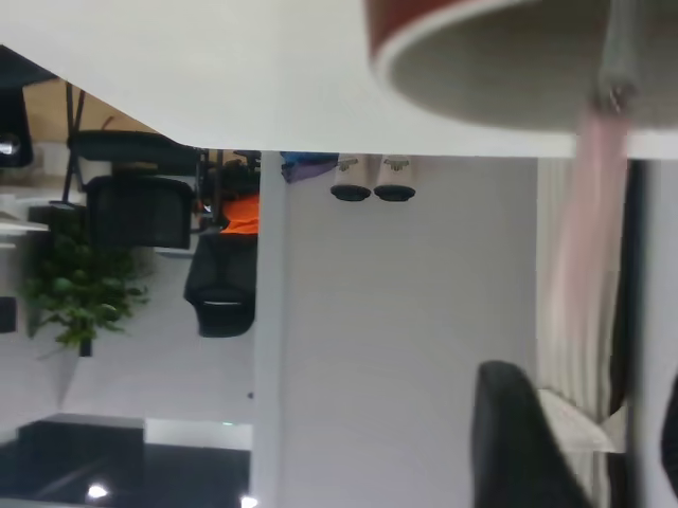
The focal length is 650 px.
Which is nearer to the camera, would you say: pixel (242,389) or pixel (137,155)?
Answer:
Pixel (137,155)
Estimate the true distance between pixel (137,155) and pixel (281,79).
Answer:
2.21m
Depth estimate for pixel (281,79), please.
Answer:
0.40m
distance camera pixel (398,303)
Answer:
1.42m
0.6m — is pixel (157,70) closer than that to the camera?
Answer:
Yep
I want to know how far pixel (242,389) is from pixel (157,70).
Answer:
3.38m
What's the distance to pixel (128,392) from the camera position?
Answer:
3.81m
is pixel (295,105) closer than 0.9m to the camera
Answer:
Yep
